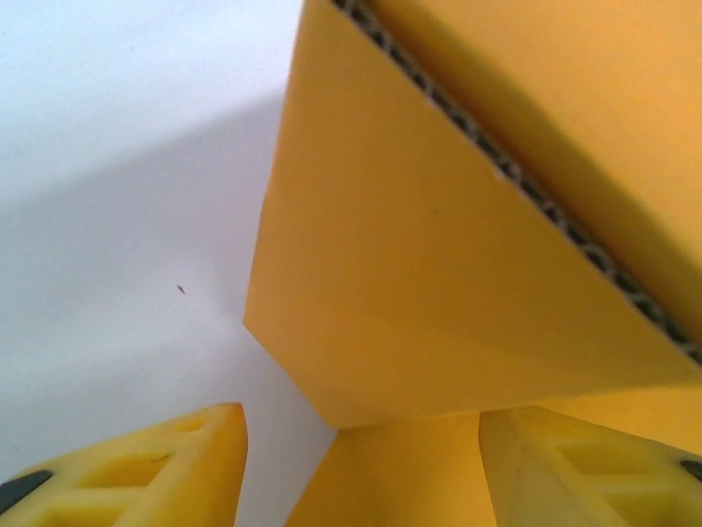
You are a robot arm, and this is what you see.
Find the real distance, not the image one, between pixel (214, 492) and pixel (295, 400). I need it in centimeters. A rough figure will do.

Around 6 centimeters.

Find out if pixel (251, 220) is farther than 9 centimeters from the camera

yes

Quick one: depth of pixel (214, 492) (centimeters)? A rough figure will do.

Estimated at 8 centimeters.

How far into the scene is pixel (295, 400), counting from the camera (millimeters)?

Pixel (295, 400) sits about 133 millimeters away.

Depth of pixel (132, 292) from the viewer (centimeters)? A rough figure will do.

14 centimeters, roughly.

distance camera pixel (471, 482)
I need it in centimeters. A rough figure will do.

That's 13 centimeters.

